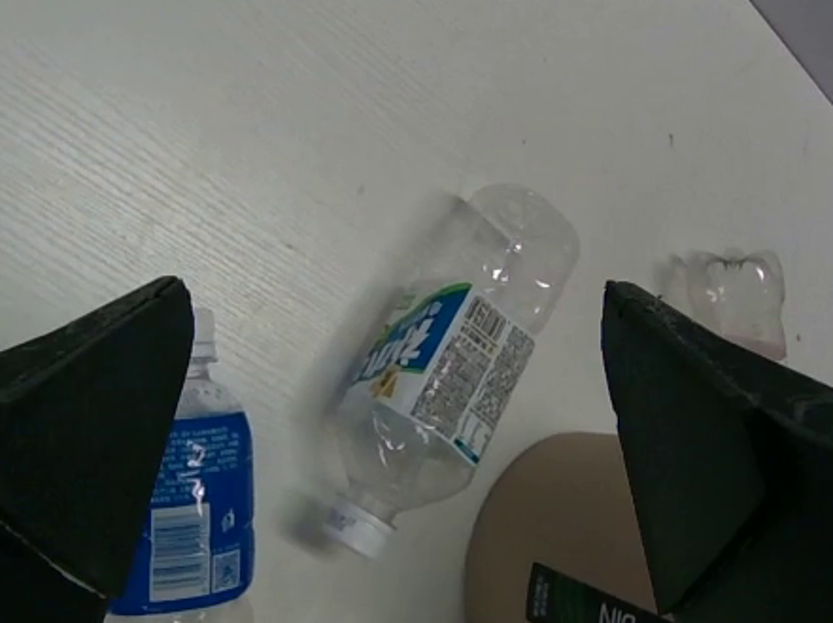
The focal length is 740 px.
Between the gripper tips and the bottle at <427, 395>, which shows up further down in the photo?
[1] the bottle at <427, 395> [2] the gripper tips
[1]
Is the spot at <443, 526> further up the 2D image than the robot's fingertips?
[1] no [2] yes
[1]
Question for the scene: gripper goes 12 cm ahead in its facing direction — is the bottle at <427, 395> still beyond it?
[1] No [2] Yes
[1]
